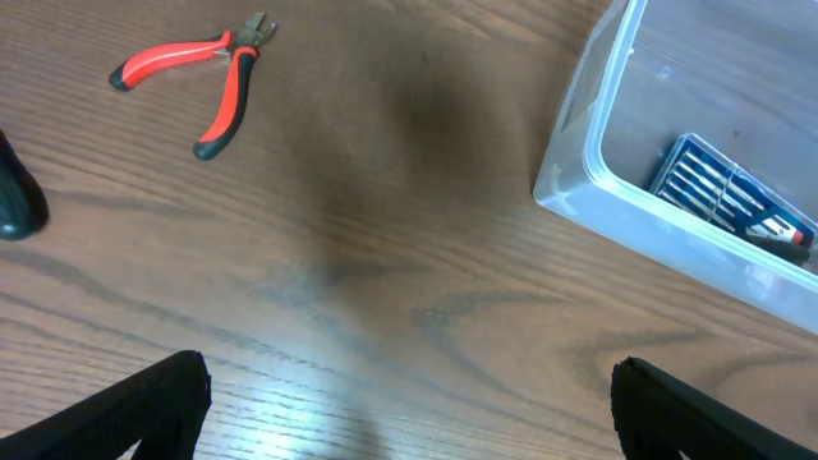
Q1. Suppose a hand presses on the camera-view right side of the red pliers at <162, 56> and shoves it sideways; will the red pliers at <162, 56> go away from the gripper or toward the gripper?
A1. away from the gripper

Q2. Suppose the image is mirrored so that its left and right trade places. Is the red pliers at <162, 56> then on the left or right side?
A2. right

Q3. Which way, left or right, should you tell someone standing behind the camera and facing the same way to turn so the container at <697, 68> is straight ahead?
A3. right

